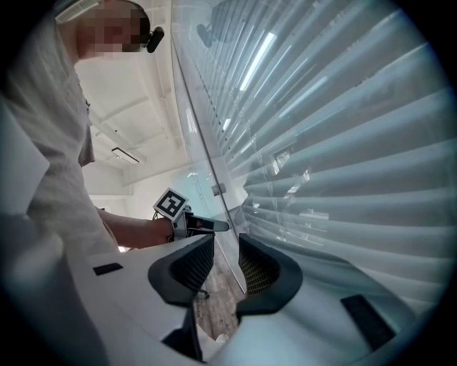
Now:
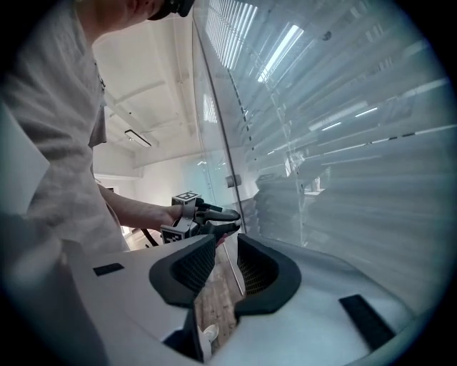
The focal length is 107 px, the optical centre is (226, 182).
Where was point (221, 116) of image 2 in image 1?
[200, 127]
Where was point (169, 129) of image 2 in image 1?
[156, 143]
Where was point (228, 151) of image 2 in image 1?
[210, 162]
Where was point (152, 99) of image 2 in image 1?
[136, 115]
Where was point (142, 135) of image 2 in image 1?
[129, 152]
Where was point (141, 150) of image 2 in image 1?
[129, 167]
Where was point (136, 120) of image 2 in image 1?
[122, 137]
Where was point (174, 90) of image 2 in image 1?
[158, 105]
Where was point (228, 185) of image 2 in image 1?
[214, 194]
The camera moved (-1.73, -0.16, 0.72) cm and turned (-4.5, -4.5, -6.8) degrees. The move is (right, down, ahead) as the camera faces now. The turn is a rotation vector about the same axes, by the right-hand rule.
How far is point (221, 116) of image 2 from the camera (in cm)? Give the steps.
Match in image 1: (200, 127)
Lens distortion: too large to triangulate
Depth ≈ 28.1 cm
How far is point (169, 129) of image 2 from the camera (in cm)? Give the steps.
Match in image 1: (156, 143)
Lens distortion: too large to triangulate
Depth ≈ 371.6 cm
